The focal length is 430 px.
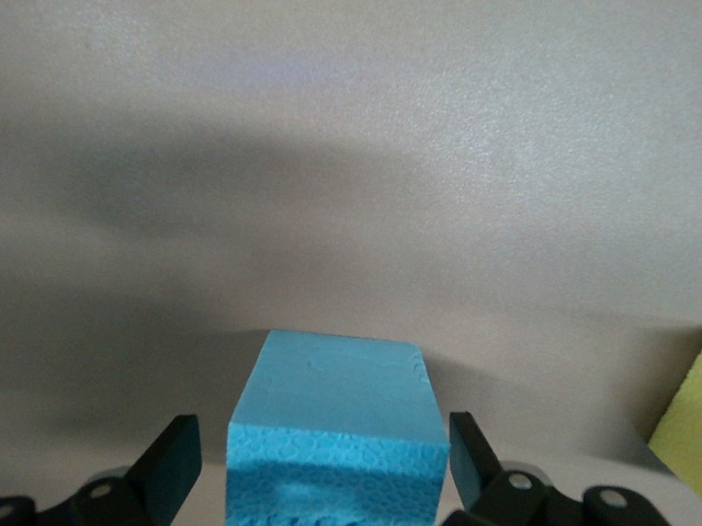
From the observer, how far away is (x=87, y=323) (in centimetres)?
16.7

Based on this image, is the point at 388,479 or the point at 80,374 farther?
the point at 80,374

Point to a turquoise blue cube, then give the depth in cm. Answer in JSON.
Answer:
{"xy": [338, 433], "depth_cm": 10.9}

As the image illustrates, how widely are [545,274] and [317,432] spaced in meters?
0.10

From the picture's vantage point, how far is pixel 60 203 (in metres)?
0.15

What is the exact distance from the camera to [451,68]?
14.3 cm

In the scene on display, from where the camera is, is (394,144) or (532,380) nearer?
(394,144)

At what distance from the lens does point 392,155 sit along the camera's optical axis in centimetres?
15.0

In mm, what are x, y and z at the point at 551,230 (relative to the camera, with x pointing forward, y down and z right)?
(156, -13, 73)

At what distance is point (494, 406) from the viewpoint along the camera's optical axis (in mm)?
174

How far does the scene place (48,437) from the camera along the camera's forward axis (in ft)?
0.59

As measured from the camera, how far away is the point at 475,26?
0.14 meters

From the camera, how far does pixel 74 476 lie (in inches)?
7.28

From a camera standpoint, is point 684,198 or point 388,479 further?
point 684,198

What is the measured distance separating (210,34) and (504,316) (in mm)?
146

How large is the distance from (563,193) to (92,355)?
0.19 metres

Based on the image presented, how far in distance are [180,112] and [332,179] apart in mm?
58

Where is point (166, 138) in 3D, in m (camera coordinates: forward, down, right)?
(0.149, -0.045, -0.066)
